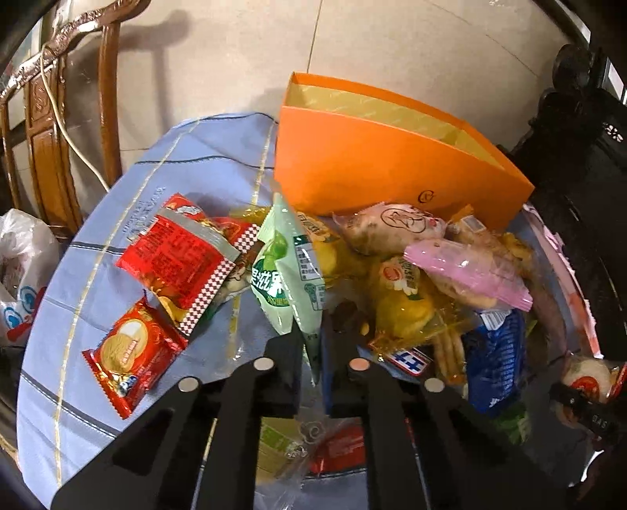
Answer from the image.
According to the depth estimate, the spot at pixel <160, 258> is 155 millimetres from the camera.
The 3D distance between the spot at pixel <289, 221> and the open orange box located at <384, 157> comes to 136 millimetres.
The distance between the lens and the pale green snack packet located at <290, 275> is 104 millimetres.
